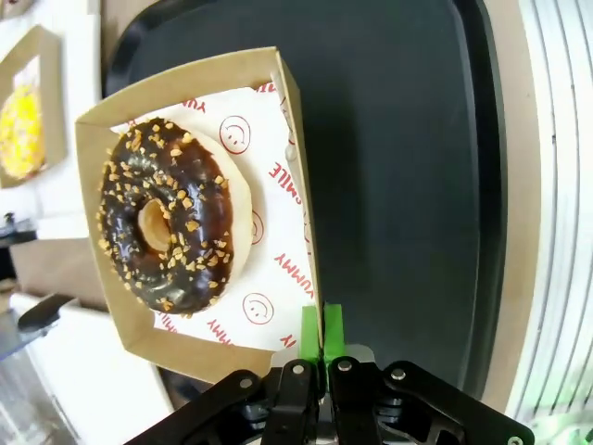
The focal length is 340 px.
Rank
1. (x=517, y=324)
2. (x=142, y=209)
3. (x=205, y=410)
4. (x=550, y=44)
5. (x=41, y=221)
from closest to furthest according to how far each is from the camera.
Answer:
1. (x=205, y=410)
2. (x=142, y=209)
3. (x=517, y=324)
4. (x=550, y=44)
5. (x=41, y=221)

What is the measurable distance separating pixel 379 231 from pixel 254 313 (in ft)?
0.289

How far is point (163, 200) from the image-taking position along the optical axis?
4.92 inches

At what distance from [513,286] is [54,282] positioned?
45.2 cm

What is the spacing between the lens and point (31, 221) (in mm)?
279

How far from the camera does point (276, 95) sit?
13.1cm

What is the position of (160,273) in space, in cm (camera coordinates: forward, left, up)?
(13.4, 5.7, -1.9)

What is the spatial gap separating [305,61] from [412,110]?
7.0 centimetres

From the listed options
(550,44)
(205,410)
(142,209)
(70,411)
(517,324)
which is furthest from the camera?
(70,411)

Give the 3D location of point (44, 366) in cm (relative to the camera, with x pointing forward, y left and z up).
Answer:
(38.9, 39.5, -21.8)

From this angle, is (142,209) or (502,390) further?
(502,390)

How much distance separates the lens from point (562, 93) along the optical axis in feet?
0.725

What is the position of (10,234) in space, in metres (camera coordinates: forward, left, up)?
(0.246, 0.283, -0.007)

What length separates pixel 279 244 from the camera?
14.7cm

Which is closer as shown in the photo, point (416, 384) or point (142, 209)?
point (416, 384)

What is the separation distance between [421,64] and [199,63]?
12.3 cm

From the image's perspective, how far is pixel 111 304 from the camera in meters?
0.170

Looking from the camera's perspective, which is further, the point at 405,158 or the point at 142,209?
the point at 405,158

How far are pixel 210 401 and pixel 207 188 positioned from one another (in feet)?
0.238

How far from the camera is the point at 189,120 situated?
14.6 centimetres

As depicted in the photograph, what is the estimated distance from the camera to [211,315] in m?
0.171

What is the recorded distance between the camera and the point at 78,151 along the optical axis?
149 mm

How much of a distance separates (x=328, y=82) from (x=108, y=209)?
13.8 cm
